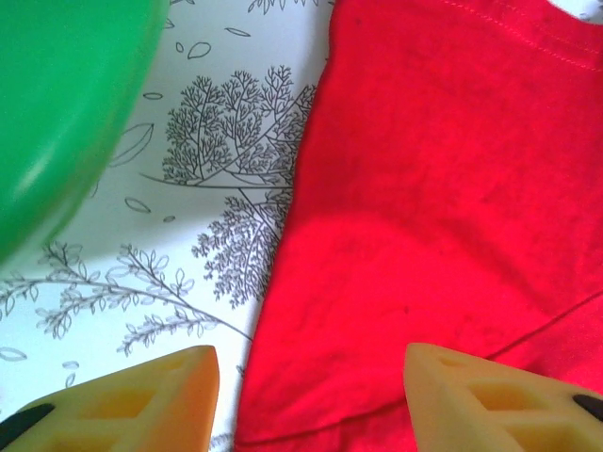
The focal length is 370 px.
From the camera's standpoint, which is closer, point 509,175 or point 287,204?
point 287,204

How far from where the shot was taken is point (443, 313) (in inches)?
6.10

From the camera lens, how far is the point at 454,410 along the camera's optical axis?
64mm

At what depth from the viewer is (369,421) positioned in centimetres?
15.0

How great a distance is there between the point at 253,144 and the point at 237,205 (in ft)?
0.075

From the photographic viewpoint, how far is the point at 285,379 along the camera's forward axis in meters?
0.141

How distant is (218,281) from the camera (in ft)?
0.438

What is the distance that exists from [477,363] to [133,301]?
4.28 inches

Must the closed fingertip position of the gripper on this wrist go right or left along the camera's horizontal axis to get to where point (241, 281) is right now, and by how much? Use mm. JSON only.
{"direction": "left", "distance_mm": 25}

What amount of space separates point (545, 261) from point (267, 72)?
0.481 feet

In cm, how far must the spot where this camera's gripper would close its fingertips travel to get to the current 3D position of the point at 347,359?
5.8

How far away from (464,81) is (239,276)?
4.69 inches

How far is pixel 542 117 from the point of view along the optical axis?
159 mm

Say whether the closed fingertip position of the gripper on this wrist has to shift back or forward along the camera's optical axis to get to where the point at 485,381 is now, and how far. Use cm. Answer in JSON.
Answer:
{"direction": "back", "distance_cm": 2.3}

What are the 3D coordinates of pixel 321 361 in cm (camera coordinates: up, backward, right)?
(-5.3, -14.4, 0.7)

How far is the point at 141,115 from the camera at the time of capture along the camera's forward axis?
123mm

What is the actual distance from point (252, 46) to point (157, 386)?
11.3 cm

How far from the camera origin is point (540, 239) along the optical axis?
164 mm

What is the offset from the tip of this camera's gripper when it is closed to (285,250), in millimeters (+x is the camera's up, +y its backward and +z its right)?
(25, -44, -9)

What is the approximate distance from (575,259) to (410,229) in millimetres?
87

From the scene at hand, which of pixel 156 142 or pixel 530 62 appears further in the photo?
pixel 530 62

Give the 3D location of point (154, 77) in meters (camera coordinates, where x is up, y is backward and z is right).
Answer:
(0.050, -0.123, -0.051)

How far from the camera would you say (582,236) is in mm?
169

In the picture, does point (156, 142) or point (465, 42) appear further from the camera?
point (465, 42)

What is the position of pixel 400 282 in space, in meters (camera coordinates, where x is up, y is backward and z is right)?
(-0.023, -0.149, 0.039)
